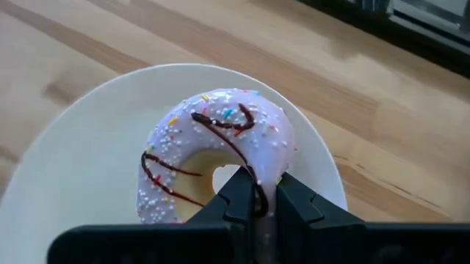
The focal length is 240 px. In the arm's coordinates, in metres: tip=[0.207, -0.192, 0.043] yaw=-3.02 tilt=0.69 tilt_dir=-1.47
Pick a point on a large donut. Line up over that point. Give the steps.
Large donut: at (219, 147)
Where the gripper would land: (261, 173)
Gap right in the picture ≈ -0.018 m
Gap up in the picture ≈ 0.007 m
Picture right, in the arm's axes = (cos(yaw), sin(yaw)) = (cos(-3.02), sin(-3.02)) = (-0.993, -0.121)
Picture up, in the arm's axes = (-sin(yaw), cos(yaw)) = (0.121, -0.993)
Move = gap right × picture right + gap up × picture up = -0.018 × (-0.993, -0.121) + 0.007 × (0.121, -0.993) = (0.019, -0.005) m
New position = tip + move = (0.207, -0.192) + (0.019, -0.005) = (0.226, -0.197) m
Distance to move = √(0.019² + (-0.005)²) = 0.01965 m
Lined up already (within 0.02 m)? 0.01965 < 0.02, so yes
